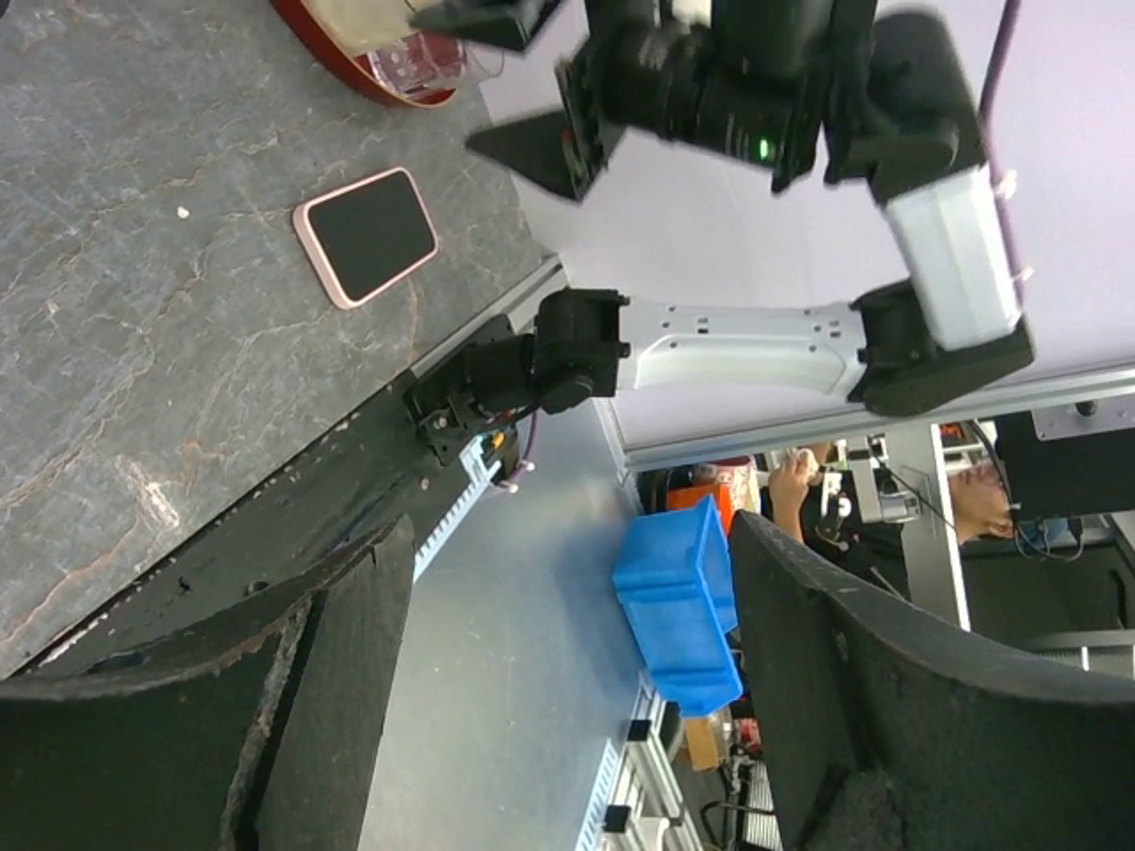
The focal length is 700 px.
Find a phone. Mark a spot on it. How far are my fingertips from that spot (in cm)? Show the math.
Where the fingertips would meet: pixel (569, 515), depth ≈ 14.9 cm
Phone: pixel (367, 231), depth ≈ 51.2 cm
Forward = object depth − fingertip depth = 51.2 − 14.9 = 36.3 cm
Right of the fingertips ≈ -15.4 cm
Down from the fingertips ≈ -16.4 cm
Straight-line distance = √(forward² + right² + down²) = √(36.3² + (-15.4)² + (-16.4)²) = 42.7 cm
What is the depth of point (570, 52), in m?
0.75
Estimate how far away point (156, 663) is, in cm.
7.3
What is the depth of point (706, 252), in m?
0.82
